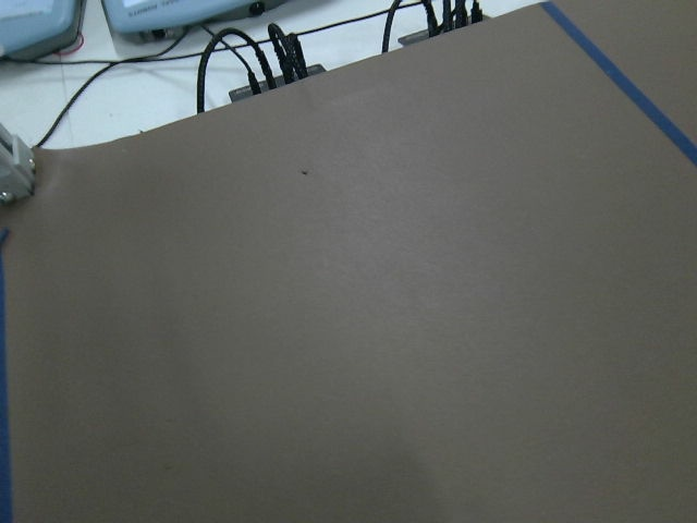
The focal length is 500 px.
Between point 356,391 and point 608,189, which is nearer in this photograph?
point 356,391

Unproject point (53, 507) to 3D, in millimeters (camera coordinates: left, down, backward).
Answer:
(130, 109, -220)

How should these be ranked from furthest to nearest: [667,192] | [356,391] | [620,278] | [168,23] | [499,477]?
[168,23]
[667,192]
[620,278]
[356,391]
[499,477]

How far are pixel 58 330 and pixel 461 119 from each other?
0.266m

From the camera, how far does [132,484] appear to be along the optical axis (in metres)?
0.223

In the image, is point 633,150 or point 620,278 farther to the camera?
point 633,150

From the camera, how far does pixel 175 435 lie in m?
0.232

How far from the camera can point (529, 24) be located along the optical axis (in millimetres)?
371

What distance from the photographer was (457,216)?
0.285 m

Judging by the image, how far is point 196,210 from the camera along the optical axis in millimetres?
300

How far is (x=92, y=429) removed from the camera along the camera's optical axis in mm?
236

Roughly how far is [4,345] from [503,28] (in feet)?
1.244

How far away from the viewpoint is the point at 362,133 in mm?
324

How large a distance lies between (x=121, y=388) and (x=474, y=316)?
17.7 centimetres

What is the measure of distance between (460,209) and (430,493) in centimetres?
15.1

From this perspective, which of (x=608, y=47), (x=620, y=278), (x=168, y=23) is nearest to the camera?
(x=620, y=278)

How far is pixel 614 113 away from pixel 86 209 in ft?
1.095

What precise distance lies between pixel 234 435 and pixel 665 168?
0.919 ft

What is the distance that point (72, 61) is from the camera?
0.543 m

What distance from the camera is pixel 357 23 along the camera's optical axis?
0.531m

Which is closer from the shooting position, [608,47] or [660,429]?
[660,429]

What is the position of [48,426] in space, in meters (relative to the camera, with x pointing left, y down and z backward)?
(0.143, 0.079, -0.238)

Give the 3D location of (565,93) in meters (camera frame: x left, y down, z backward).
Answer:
(-0.142, -0.110, -0.332)
